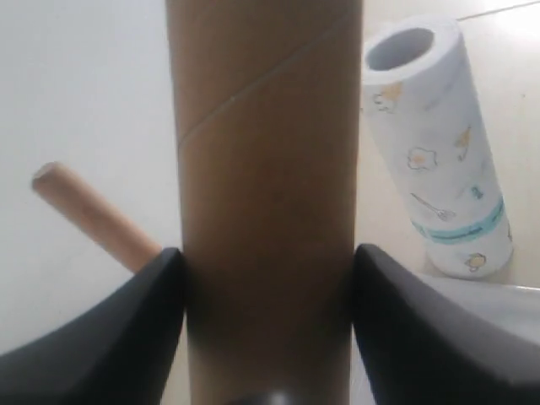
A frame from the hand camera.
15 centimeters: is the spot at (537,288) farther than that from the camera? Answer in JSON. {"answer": true}
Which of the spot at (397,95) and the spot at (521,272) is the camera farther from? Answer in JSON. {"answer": "spot at (521,272)"}
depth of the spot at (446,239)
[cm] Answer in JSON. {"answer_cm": 37.1}
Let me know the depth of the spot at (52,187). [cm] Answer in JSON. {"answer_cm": 24.0}
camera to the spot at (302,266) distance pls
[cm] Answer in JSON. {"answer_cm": 10.1}
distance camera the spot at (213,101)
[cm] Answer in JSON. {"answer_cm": 9.4}
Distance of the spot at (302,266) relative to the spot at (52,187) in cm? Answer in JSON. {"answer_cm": 19.3}
